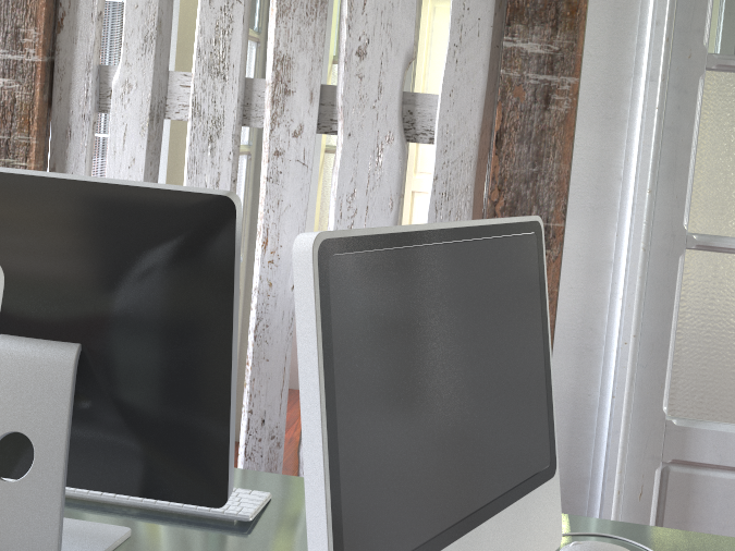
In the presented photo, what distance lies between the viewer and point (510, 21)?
2.13 metres

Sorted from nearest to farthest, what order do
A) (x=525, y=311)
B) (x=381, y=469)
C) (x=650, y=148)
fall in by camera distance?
(x=381, y=469), (x=525, y=311), (x=650, y=148)

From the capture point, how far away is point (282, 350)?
238cm

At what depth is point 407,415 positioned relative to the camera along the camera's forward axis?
95 cm

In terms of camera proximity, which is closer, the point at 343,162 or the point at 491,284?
the point at 491,284

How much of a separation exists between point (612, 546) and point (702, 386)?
3.22ft

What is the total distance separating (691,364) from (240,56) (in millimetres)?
1287

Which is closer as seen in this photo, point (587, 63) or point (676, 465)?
point (587, 63)

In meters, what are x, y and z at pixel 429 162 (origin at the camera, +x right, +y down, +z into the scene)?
(0.37, -0.67, 5.72)

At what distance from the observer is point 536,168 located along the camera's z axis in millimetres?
2170

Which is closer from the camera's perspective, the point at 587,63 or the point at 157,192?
the point at 157,192

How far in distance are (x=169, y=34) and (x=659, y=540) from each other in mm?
1594

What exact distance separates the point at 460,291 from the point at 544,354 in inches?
9.1

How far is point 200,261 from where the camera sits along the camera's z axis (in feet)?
3.84

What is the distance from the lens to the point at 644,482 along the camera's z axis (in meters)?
2.28

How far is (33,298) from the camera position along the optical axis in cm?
121

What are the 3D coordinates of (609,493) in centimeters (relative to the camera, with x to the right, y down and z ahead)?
(55, 49, 222)

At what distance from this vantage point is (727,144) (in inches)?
84.6

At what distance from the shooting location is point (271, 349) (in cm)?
238

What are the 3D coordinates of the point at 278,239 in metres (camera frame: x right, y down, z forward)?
(-0.21, -0.09, 2.34)

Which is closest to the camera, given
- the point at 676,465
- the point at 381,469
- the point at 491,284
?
the point at 381,469

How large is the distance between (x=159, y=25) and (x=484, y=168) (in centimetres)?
86

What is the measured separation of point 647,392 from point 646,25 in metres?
0.84
